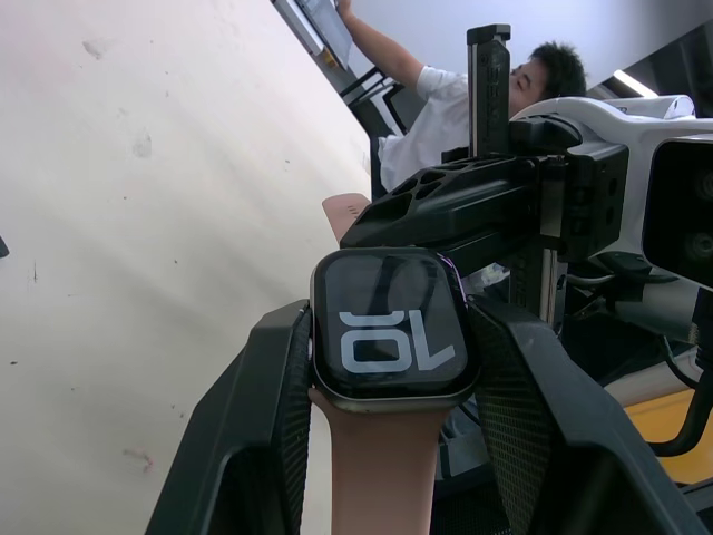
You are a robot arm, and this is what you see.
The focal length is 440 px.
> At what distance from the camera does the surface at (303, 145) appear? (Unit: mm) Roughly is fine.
Maybe 407 mm.
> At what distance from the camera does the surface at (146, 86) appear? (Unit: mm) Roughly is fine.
Maybe 240 mm.
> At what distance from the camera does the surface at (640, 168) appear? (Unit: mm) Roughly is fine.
Maybe 139 mm.
